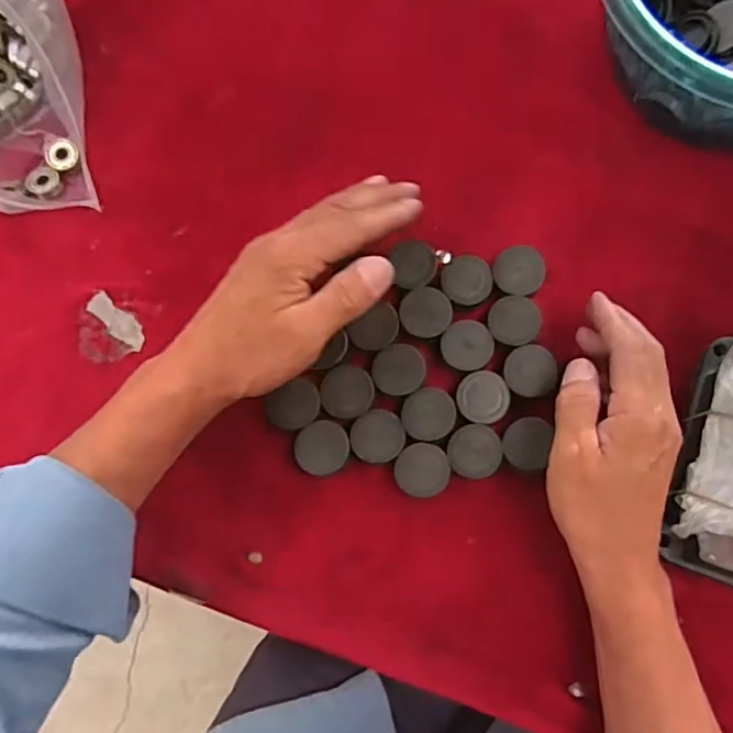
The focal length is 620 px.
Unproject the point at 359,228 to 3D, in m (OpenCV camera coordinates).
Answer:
(-0.001, -0.073, 0.349)

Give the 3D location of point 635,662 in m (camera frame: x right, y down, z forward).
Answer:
(0.137, 0.150, 0.287)

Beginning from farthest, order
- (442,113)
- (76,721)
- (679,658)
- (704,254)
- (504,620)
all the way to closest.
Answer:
1. (76,721)
2. (442,113)
3. (704,254)
4. (504,620)
5. (679,658)

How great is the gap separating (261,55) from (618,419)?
0.358 metres

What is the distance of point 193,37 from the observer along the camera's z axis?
0.484 m

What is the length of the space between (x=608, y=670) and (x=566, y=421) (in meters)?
0.134

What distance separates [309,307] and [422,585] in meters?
0.178

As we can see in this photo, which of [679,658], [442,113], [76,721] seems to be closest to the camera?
[679,658]

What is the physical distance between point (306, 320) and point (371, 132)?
18.5cm

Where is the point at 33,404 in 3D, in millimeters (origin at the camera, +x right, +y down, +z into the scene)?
(-206, 28, 424)

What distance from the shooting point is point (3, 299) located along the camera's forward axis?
446mm

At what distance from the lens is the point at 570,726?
320 mm

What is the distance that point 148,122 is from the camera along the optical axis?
1.534ft

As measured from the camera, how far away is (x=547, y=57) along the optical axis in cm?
43.8

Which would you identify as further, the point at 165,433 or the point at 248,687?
the point at 248,687

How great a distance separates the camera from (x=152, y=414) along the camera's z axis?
31.8 cm

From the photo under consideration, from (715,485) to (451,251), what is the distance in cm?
21.9

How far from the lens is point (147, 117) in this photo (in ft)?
1.539

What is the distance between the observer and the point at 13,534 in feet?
0.995

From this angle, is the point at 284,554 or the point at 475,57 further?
the point at 475,57

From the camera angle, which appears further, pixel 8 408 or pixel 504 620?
pixel 8 408

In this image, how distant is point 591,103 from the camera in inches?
16.89

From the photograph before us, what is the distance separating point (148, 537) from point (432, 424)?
0.178 metres
